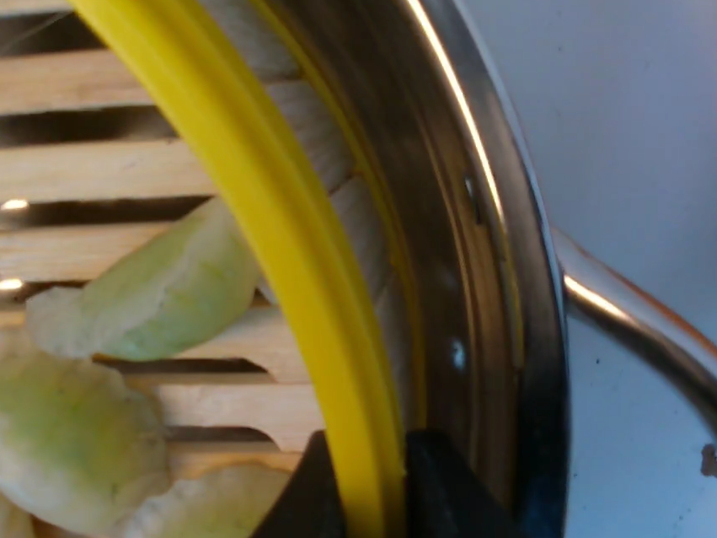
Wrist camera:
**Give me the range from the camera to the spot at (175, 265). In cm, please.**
About 11.5 centimetres from the camera.

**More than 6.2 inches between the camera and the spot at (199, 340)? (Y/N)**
N

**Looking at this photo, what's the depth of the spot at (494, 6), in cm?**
I'd say 16.8 centimetres.

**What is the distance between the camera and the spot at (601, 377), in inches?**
About 7.0 inches from the camera.

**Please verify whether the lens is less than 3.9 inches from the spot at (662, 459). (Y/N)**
N

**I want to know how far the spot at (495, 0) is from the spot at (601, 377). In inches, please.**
About 3.5 inches.

